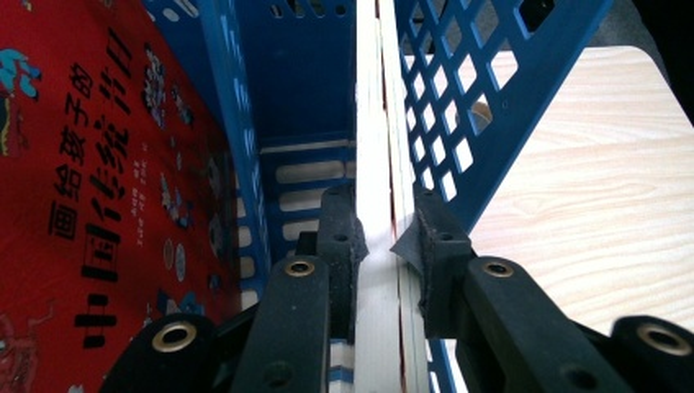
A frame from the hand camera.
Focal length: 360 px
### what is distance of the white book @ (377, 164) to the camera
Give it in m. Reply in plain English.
0.102 metres from the camera.

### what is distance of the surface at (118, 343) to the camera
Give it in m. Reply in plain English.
0.109 metres from the camera.

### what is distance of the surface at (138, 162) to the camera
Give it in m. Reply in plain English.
0.136 metres from the camera.

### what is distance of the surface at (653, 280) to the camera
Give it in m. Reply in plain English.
0.309 metres from the camera.

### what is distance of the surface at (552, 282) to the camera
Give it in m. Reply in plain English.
0.295 metres from the camera.

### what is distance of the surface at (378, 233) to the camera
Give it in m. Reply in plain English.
0.092 metres from the camera.

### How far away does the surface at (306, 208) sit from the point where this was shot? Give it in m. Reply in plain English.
Approximately 0.285 metres.

